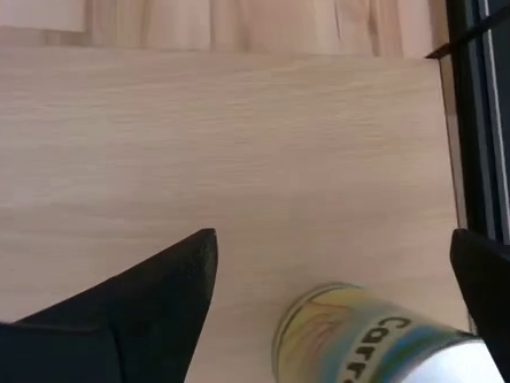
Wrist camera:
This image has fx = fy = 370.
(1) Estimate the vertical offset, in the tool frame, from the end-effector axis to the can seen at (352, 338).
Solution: 4.5cm down
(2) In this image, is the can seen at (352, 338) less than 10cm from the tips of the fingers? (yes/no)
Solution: Yes
